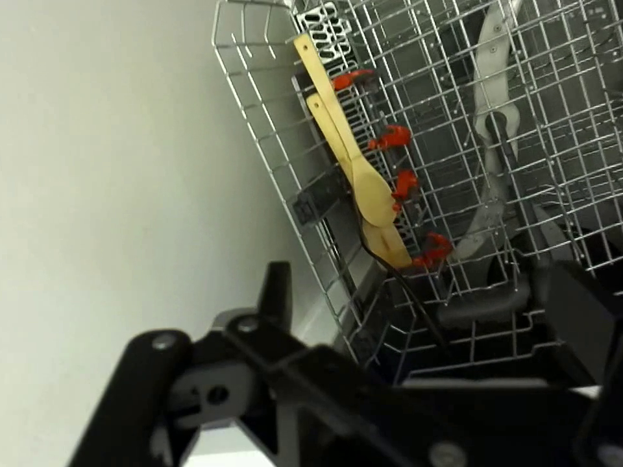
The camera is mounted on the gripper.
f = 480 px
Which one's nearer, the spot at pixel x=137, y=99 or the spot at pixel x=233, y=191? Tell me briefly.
It's the spot at pixel x=137, y=99.
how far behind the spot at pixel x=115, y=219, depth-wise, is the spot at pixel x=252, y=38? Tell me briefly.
Close to 166 mm.
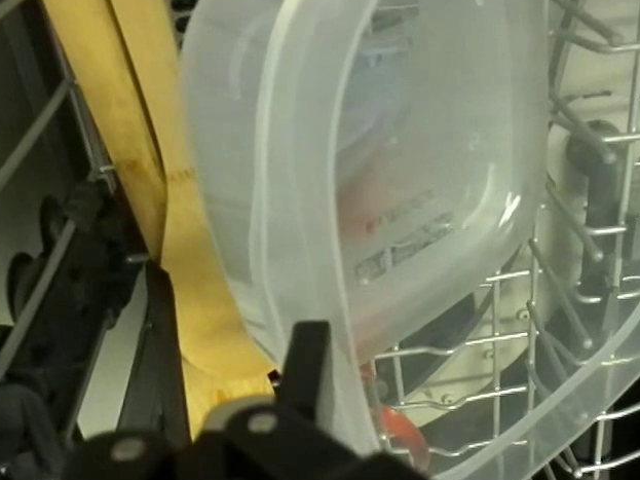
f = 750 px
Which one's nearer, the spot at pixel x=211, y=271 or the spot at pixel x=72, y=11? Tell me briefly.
It's the spot at pixel x=72, y=11.
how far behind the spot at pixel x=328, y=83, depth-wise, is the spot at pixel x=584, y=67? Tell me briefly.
Close to 184 mm.
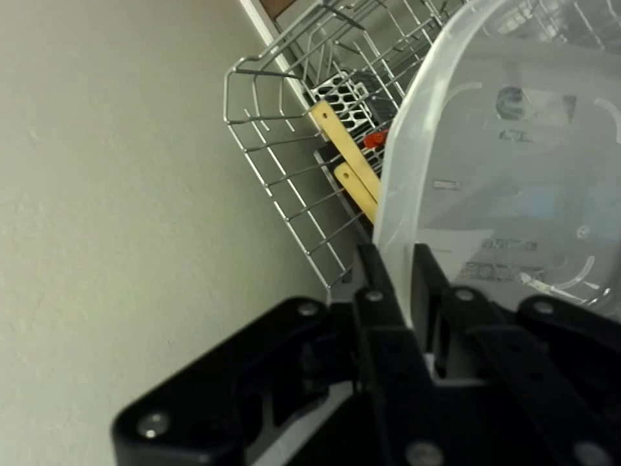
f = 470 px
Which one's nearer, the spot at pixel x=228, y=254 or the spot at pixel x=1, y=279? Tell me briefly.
It's the spot at pixel x=1, y=279.
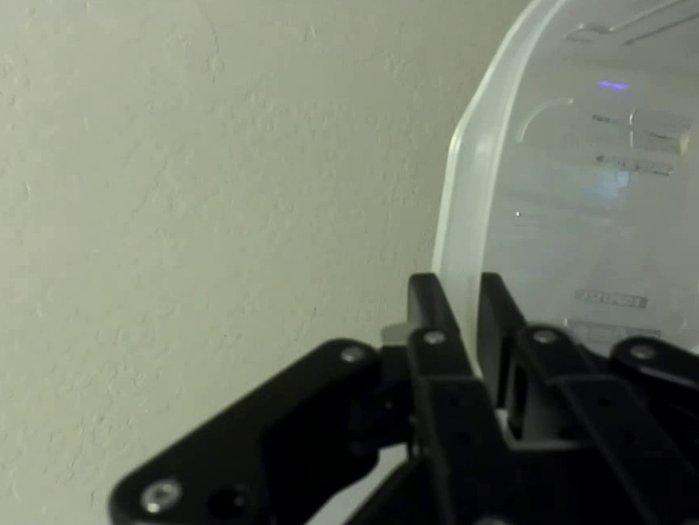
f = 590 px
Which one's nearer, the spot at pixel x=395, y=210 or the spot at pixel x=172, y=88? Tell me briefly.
It's the spot at pixel x=172, y=88.
